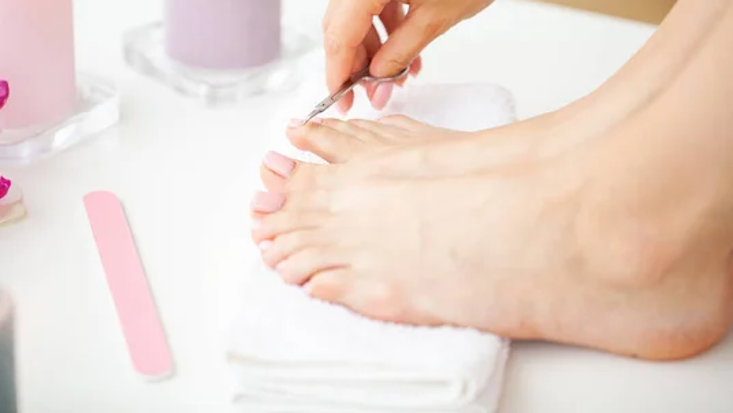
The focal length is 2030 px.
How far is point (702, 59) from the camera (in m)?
0.958
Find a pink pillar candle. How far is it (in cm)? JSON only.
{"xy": [12, 17], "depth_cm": 108.8}
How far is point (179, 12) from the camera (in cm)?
119.0
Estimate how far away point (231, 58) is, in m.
1.194
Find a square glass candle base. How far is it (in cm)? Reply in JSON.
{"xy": [218, 80], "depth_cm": 118.5}
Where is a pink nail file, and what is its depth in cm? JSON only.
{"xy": [129, 286], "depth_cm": 101.0}
